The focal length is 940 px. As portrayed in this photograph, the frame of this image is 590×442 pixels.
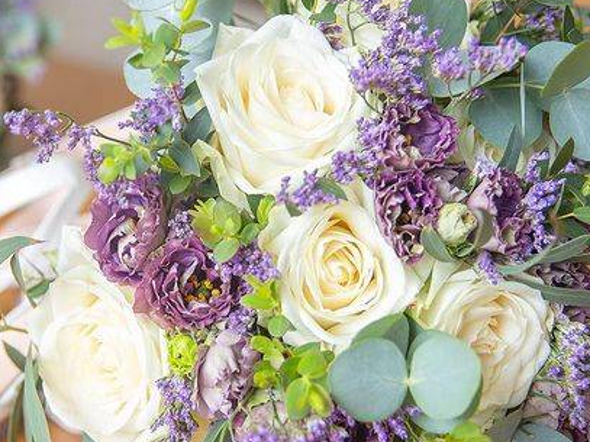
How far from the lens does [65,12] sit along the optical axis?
124 inches

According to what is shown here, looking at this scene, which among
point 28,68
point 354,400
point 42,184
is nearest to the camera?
point 354,400

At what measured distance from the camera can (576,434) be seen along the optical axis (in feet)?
1.78

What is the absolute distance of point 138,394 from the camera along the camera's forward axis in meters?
0.52

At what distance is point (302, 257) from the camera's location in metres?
0.49

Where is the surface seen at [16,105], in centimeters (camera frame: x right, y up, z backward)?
(-37, 15, -122)

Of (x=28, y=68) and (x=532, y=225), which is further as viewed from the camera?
(x=28, y=68)

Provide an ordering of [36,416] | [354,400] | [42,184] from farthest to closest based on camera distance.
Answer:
1. [42,184]
2. [36,416]
3. [354,400]

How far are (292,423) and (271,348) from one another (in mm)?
40

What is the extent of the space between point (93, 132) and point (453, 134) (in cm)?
19

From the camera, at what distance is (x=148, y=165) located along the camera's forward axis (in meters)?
0.51

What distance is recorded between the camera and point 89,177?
0.51m

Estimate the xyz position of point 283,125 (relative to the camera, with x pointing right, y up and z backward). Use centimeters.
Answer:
(-1, 5, -50)

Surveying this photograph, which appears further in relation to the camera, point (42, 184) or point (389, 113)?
point (42, 184)

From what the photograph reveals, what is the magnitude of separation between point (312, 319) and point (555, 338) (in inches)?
5.4

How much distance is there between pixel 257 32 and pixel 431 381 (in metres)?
0.21

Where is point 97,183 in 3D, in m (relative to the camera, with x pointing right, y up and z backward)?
(-0.11, 0.02, -0.51)

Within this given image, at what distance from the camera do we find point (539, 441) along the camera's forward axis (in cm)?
52

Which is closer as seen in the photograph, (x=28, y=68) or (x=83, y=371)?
(x=83, y=371)

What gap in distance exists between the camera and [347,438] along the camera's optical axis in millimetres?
494

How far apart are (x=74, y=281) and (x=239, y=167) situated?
120mm

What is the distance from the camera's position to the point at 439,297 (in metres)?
0.50

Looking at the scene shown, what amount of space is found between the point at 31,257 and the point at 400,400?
288 mm
